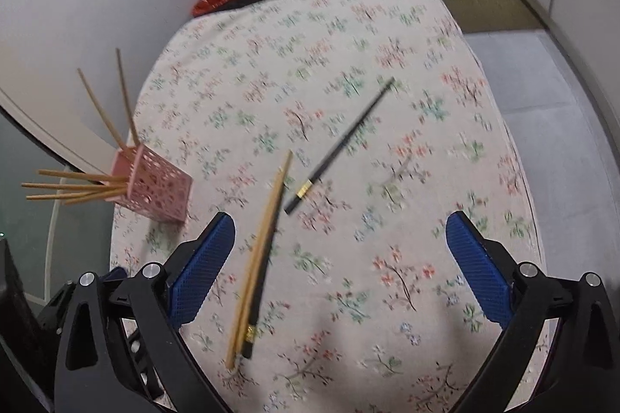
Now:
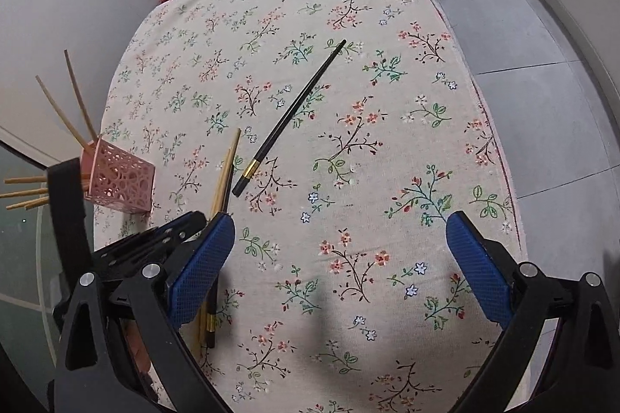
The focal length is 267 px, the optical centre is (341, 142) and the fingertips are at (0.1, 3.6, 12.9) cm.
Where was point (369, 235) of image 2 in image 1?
[417, 252]
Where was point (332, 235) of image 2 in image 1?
[384, 252]
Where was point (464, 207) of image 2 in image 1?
[498, 228]
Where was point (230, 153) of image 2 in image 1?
[281, 173]
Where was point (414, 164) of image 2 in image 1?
[456, 192]
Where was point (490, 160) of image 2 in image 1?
[518, 190]
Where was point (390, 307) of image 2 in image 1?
[434, 314]
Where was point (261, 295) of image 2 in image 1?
[309, 307]
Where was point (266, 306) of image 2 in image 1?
[314, 316]
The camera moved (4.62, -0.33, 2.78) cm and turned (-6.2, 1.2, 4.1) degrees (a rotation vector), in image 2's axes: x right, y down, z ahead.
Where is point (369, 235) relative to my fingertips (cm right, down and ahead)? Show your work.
In image 1: (417, 252)
Lens distortion: too large to triangulate
Depth by eye ≈ 19.1 cm
Right of the camera ≈ 2.1 cm
Down from the camera ≈ 7.0 cm
Offset = (right, down, depth) - fingertips = (2.1, 7.0, 19.1) - (0.1, 3.6, 12.9) = (2.0, 3.4, 6.2) cm
Between the fingers? no
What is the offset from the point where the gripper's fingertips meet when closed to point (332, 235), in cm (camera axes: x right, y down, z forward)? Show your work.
In image 1: (384, 252)
Lens distortion: too large to triangulate
Depth by eye ≈ 20.0 cm
Right of the camera ≈ -0.7 cm
Down from the camera ≈ 7.3 cm
Offset = (right, down, depth) - fingertips = (-0.7, 7.3, 20.0) - (0.1, 3.6, 12.9) = (-0.8, 3.7, 7.1) cm
Between the fingers? no
